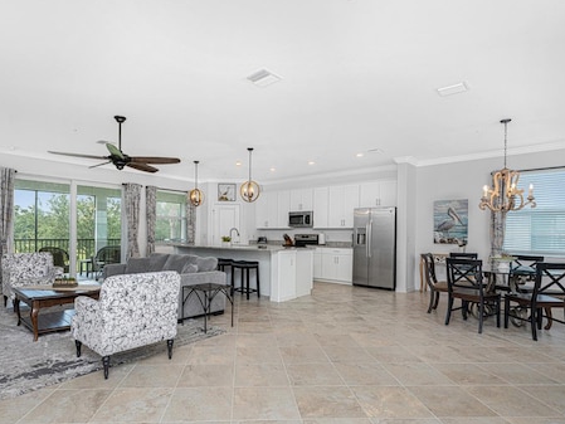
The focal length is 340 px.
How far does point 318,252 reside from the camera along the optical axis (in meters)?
8.53

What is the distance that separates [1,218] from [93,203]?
69.2 inches

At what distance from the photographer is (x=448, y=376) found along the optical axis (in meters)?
2.87

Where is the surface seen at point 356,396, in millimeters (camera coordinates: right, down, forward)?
(546, 1377, 2461)

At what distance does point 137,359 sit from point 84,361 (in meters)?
0.46

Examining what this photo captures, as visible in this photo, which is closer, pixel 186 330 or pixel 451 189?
pixel 186 330

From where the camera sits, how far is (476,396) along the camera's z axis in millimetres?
2514

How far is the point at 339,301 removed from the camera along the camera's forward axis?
19.5 feet

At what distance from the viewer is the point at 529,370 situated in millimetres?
3028

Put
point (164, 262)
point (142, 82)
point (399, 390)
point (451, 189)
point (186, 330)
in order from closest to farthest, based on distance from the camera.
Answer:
1. point (399, 390)
2. point (142, 82)
3. point (186, 330)
4. point (164, 262)
5. point (451, 189)

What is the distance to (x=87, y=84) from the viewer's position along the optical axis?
134 inches

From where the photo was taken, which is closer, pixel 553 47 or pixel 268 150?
pixel 553 47

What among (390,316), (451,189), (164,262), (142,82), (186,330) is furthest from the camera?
(451,189)

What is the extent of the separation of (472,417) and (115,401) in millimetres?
2442

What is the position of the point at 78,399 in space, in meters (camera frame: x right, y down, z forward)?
(-1.46, 1.34, 2.27)

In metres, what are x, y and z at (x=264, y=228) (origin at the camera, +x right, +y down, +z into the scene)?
(-0.53, 0.50, 9.77)

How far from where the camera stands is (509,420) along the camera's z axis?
7.20 ft

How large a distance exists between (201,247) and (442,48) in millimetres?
5113

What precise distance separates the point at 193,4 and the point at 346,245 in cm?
685

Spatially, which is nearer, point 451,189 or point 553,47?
point 553,47

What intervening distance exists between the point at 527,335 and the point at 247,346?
3.34 metres

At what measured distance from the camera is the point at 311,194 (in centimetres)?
885

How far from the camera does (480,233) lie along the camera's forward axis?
648cm
